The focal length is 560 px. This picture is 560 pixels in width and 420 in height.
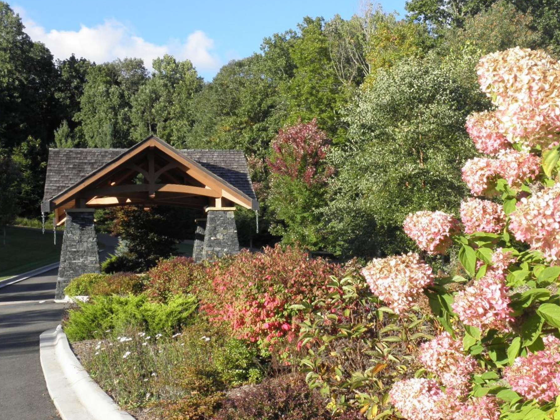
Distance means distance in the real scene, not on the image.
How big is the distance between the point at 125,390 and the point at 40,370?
2418mm

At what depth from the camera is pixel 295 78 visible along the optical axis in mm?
32674

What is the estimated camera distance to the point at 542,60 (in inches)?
93.9

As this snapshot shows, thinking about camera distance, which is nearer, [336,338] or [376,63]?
[336,338]

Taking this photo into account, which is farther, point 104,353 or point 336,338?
point 104,353

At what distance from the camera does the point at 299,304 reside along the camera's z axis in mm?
6399

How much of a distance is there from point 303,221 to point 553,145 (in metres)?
20.7

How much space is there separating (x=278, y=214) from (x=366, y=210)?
22.2 ft

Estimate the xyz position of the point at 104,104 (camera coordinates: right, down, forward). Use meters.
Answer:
(-15.91, -9.54, 50.87)

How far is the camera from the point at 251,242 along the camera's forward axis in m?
33.5

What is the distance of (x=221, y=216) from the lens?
15.8 meters

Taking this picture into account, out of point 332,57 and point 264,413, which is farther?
point 332,57

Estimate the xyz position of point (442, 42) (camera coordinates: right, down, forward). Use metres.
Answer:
(9.42, -9.71, 32.21)

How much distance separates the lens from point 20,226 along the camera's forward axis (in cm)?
4181

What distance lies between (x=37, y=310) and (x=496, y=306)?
13896 millimetres

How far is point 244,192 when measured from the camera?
54.6 feet

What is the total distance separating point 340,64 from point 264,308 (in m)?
29.3

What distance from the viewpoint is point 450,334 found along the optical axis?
10.7 feet

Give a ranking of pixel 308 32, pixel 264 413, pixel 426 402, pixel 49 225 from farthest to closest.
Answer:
pixel 49 225 → pixel 308 32 → pixel 264 413 → pixel 426 402

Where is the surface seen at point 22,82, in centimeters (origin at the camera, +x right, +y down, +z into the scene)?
(-2281, -1128, 4966)

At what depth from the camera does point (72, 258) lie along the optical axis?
1539 centimetres

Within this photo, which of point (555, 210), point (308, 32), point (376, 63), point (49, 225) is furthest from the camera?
point (49, 225)

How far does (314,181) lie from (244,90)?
1631cm
